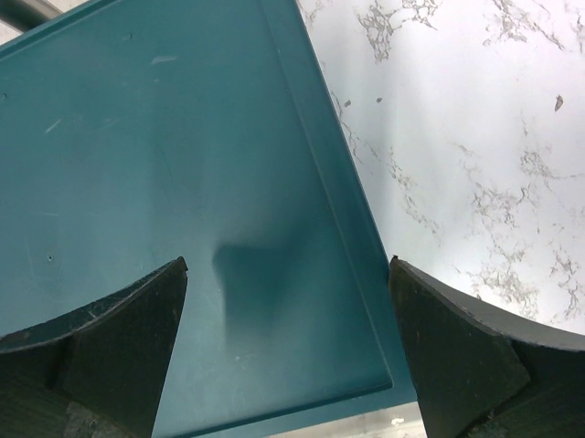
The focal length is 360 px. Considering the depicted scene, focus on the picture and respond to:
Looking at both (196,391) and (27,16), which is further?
(27,16)

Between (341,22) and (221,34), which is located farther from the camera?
(341,22)

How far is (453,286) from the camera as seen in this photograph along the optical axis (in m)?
0.30

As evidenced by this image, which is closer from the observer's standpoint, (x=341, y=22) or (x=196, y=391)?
(x=196, y=391)

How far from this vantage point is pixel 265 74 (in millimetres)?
160

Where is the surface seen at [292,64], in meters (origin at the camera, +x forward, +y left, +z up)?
(0.155, -0.001, 0.068)

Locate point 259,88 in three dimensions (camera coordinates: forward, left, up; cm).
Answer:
(16.1, 1.4, 6.0)

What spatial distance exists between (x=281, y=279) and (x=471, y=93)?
0.813 feet

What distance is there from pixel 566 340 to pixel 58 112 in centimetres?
22.9

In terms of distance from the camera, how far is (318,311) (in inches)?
6.21

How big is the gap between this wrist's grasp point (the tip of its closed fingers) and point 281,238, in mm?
17

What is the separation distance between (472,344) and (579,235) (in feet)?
0.91

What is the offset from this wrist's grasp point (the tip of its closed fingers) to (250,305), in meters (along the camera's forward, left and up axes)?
(0.016, 0.017, -0.019)

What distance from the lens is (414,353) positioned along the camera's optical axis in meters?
0.12

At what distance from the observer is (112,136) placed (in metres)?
0.18

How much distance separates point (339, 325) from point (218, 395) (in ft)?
0.23

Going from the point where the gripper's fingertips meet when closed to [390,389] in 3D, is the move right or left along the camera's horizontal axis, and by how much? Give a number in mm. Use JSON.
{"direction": "right", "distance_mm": 43}

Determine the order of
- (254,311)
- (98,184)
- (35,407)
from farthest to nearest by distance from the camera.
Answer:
(98,184), (254,311), (35,407)

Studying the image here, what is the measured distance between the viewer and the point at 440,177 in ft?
0.99

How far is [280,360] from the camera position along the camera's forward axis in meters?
0.16

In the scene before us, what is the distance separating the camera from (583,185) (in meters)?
0.28

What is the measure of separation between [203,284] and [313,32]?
261 mm

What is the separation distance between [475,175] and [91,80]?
0.935ft

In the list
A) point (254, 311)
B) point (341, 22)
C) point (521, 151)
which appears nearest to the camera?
point (254, 311)

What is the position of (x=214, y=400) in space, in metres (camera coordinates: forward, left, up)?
(0.169, 0.036, -0.086)

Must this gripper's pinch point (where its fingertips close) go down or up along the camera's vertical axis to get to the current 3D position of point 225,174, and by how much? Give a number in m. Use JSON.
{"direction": "up", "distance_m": 0.042}

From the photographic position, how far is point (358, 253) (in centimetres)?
15.0
